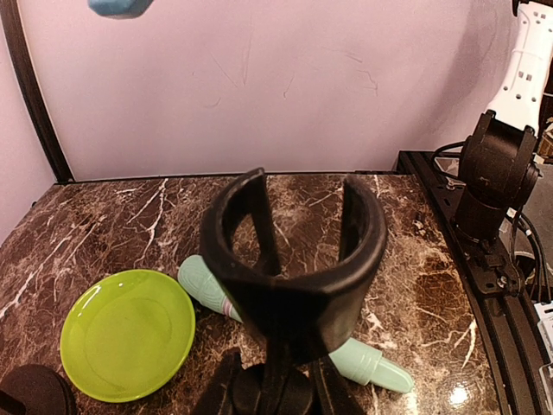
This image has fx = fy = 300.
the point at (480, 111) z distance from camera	43 cm
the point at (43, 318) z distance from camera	27 cm
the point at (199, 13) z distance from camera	38 cm
